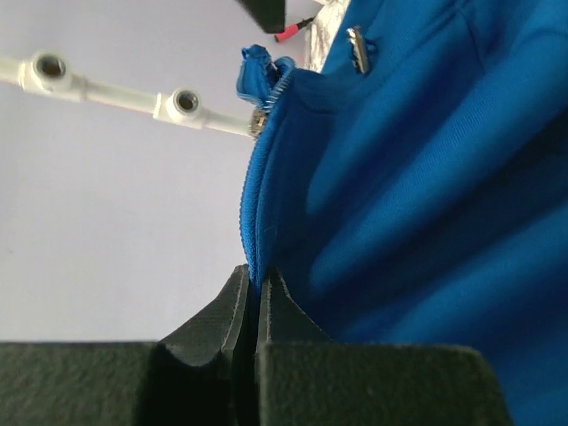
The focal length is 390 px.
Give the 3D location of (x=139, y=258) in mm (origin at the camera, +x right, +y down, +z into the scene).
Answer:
(-253, 80, 678)

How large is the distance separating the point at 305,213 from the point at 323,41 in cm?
78.3

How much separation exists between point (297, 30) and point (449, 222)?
855mm

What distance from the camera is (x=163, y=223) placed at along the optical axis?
710 mm

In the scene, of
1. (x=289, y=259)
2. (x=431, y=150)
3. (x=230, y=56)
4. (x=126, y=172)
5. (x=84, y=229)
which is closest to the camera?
(x=289, y=259)

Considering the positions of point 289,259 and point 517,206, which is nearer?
point 289,259

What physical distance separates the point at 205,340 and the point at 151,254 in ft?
2.129

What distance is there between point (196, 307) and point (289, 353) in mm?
709

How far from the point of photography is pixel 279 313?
0.316 ft

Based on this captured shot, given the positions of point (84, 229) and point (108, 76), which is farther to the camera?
point (108, 76)

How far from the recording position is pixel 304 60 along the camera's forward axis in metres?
0.922

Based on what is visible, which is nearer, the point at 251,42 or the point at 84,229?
the point at 84,229

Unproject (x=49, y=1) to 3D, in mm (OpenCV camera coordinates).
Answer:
(-418, -377, 697)

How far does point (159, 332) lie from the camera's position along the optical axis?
0.667 metres

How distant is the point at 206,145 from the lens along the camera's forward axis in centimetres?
78.1

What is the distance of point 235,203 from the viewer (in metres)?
0.784

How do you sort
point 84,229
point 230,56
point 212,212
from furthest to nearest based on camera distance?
1. point 230,56
2. point 212,212
3. point 84,229

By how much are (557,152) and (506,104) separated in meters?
0.040

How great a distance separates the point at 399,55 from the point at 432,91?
0.033 metres

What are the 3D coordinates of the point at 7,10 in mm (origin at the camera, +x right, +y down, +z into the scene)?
(-468, -343, 661)

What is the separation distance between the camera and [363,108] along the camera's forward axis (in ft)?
0.620

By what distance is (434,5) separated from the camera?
0.207 m

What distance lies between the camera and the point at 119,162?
0.696 metres
